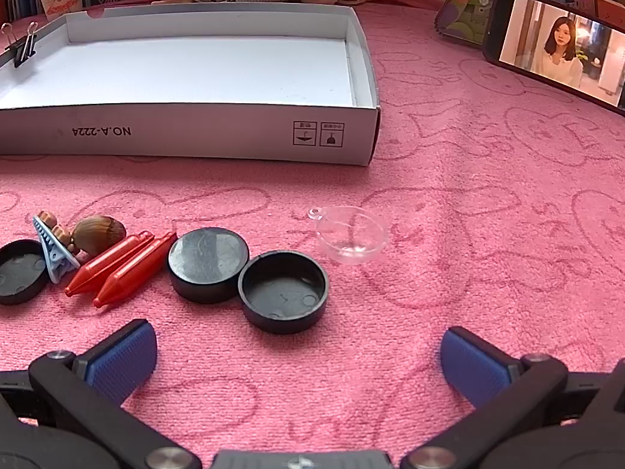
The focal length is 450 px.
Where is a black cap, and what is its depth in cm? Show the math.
Position in the image: (205, 261)
Edge pixels: (168, 265), (244, 265)
Apparent size = 244 - 168 = 76 px
Actual size ≈ 3.0 cm
Distance = focal length * actual size / apparent size = 450 * 3.0 / 76 = 17.8 cm
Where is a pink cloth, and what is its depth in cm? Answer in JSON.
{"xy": [530, 220], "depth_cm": 21.4}
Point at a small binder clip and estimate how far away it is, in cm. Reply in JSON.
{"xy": [58, 255], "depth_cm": 17.0}
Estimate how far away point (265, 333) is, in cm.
16.2
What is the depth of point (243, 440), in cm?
12.9
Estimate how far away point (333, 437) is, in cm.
13.1
